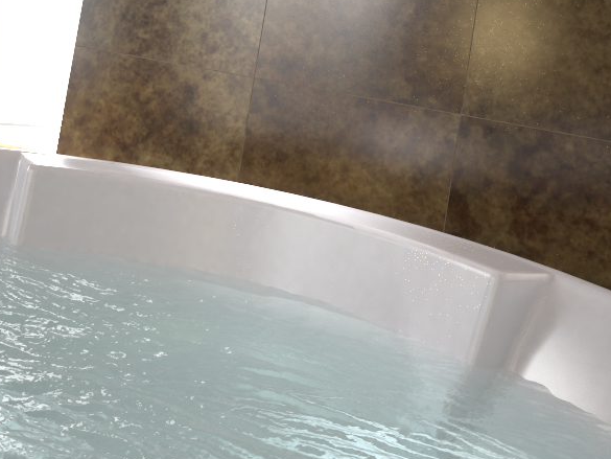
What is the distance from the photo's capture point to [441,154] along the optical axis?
7.89 ft

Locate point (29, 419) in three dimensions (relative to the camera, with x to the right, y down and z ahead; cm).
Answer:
(-28, 18, 99)

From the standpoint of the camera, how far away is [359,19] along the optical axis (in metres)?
2.41

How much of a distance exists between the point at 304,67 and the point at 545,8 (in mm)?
672

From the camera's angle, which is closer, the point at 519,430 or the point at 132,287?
the point at 519,430

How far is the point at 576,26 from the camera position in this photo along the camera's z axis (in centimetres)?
224

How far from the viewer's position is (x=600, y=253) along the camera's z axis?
2322 mm

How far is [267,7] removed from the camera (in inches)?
97.9

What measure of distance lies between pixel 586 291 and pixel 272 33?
4.52ft

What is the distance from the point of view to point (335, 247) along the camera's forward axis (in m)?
1.56

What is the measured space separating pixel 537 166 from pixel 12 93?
2.15m

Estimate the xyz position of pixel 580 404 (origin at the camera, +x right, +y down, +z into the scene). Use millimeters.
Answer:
(362, 220, 1288)

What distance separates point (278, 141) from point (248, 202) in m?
0.94

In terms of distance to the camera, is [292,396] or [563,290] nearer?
[292,396]

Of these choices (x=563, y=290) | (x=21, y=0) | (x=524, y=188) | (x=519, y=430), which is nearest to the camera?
(x=519, y=430)

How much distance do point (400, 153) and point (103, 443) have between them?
1.58 meters

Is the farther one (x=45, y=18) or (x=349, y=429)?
(x=45, y=18)

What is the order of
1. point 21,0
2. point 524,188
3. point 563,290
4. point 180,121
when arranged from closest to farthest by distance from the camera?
point 563,290 < point 524,188 < point 180,121 < point 21,0

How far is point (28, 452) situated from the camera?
913 millimetres

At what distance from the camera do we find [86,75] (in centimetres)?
269

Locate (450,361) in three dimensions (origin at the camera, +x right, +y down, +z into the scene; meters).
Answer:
(0.21, 0.18, 1.38)

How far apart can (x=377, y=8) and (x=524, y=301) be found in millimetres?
1215

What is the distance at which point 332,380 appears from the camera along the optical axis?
124 cm
